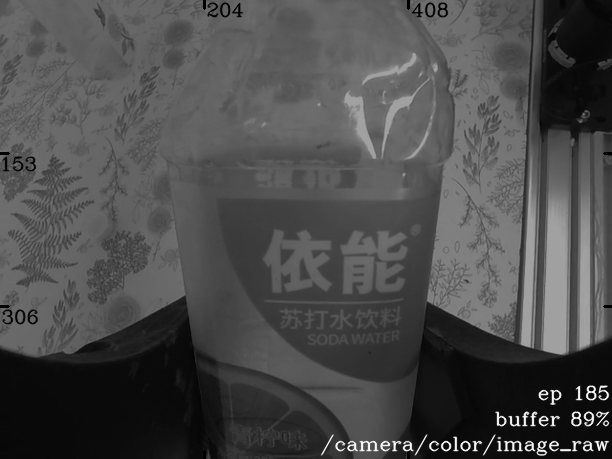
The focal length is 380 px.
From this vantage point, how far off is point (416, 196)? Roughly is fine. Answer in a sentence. The camera is separated from point (416, 196) by 0.06 m.
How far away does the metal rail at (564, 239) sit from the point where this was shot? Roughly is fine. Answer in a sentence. From the look of it, the metal rail at (564, 239) is 0.36 m from the camera.
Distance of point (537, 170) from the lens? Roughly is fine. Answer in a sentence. Point (537, 170) is at a depth of 0.38 m.
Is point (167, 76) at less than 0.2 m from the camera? No
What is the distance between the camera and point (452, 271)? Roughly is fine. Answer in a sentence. From the look of it, point (452, 271) is 0.36 m from the camera.
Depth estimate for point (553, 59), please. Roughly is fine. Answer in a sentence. Point (553, 59) has a depth from the camera of 0.40 m.
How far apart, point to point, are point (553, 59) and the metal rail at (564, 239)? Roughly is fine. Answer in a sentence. The Euclidean distance from point (553, 59) to the metal rail at (564, 239) measures 0.20 m.
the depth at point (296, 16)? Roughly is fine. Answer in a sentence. Point (296, 16) appears at a camera distance of 0.07 m.
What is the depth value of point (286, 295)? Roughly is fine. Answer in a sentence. In this image, the depth of point (286, 295) is roughly 0.07 m.
